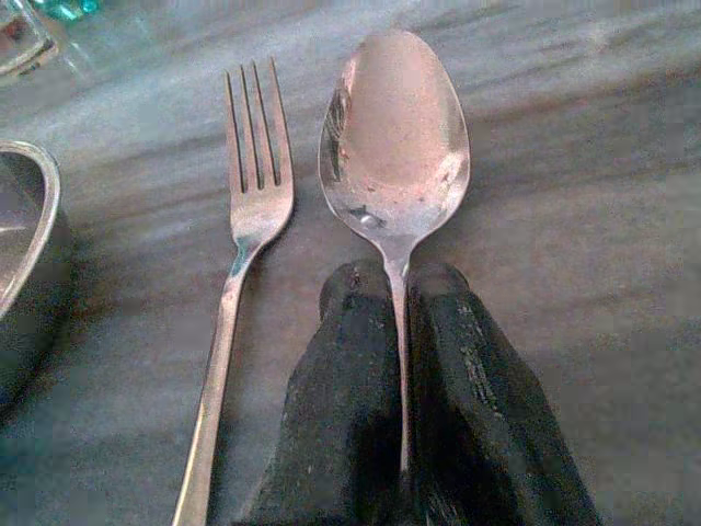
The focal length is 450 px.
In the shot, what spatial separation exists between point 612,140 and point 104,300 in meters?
0.147

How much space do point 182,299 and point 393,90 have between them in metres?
0.080

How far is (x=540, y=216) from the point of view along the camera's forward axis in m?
0.107

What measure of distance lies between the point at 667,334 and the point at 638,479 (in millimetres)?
28

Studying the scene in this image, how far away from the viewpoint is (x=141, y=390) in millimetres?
107

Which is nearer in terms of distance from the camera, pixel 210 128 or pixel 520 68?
pixel 520 68

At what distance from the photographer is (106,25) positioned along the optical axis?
0.301 m

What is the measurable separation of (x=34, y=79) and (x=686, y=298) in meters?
0.345

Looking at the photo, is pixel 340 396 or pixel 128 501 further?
pixel 128 501

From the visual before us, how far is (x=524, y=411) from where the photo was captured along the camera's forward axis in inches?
2.50

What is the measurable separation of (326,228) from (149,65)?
18.0 cm

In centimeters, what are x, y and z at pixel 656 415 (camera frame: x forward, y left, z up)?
(7.5, -5.2, -2.7)

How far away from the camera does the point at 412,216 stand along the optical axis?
0.112 m

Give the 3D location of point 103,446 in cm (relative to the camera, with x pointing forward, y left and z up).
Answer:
(10.1, 5.6, -4.3)

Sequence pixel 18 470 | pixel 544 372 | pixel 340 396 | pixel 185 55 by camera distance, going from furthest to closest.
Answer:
pixel 185 55, pixel 18 470, pixel 544 372, pixel 340 396

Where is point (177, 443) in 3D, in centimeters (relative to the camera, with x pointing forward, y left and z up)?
(9.5, 3.7, -4.0)

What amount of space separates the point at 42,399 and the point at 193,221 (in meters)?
0.062

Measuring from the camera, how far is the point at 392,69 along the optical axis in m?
0.118

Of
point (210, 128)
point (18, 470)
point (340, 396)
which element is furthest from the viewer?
point (210, 128)

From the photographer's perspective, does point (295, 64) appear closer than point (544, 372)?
No

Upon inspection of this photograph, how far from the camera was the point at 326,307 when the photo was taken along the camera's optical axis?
9.2 cm

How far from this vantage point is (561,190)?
11.0 cm

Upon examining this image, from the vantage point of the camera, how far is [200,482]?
87 mm
